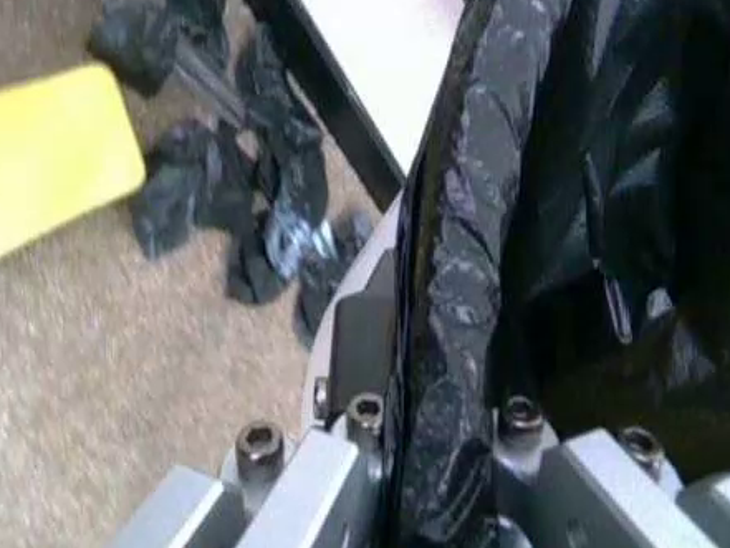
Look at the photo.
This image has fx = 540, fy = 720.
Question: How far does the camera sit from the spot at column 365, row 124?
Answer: 52.0cm or so.

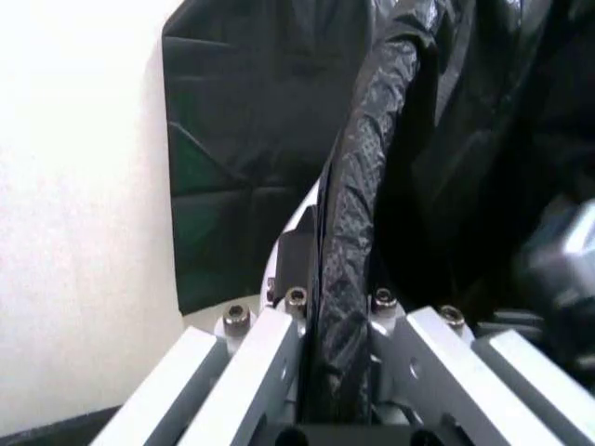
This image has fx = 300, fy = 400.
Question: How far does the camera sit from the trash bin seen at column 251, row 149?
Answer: 34.2cm or so.

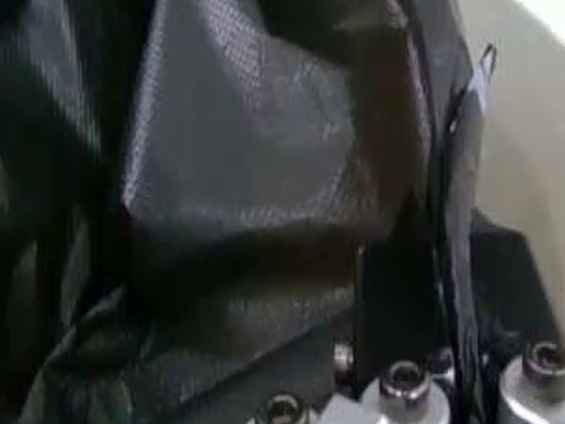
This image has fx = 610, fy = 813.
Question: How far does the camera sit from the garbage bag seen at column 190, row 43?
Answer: 14.5cm or so.

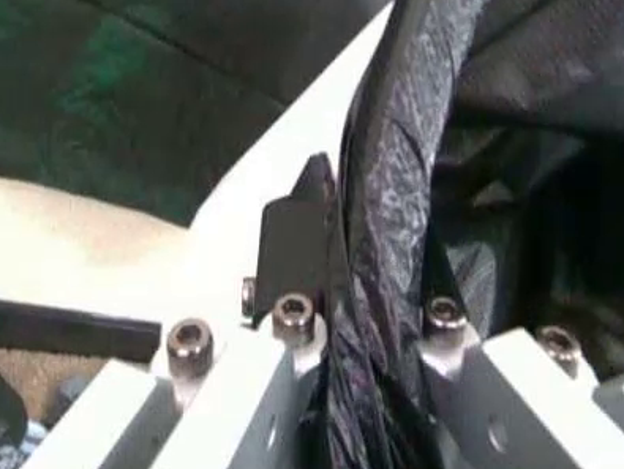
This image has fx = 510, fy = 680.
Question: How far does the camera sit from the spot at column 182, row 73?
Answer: 37.0cm or so.

